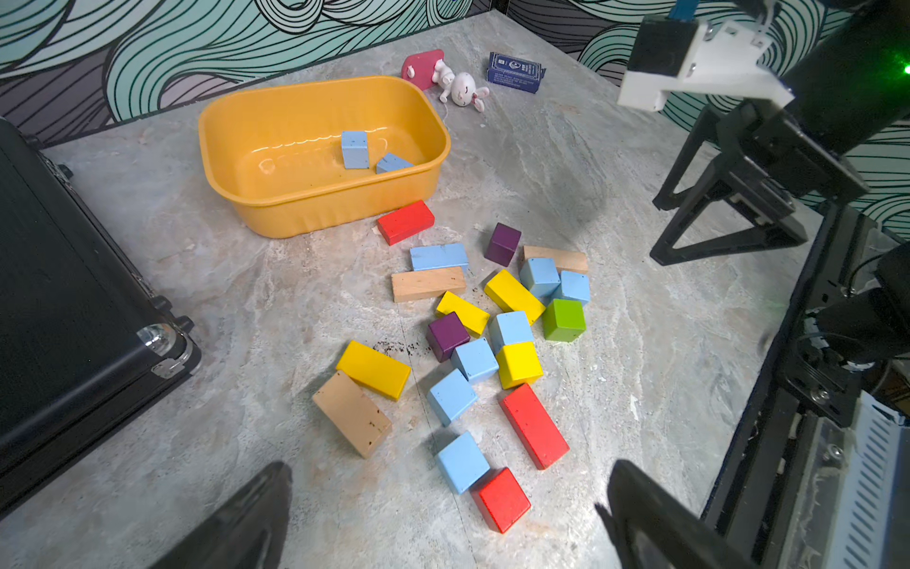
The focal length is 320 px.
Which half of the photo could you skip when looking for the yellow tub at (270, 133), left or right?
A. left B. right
B.
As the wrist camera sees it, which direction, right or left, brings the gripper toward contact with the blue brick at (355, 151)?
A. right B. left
B.
